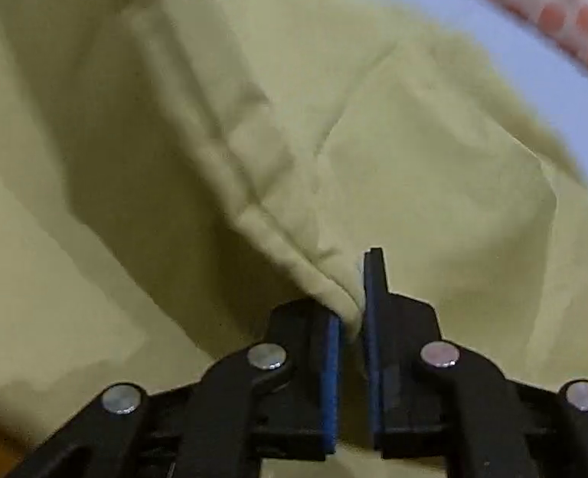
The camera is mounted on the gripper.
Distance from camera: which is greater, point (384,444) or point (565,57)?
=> Point (565,57).
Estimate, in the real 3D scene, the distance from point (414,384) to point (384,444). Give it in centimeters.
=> 1.2 centimetres.
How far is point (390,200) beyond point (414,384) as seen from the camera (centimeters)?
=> 8.0 centimetres.
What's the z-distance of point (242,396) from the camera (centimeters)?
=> 7.0 centimetres.
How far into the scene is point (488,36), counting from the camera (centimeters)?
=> 32.7 centimetres.
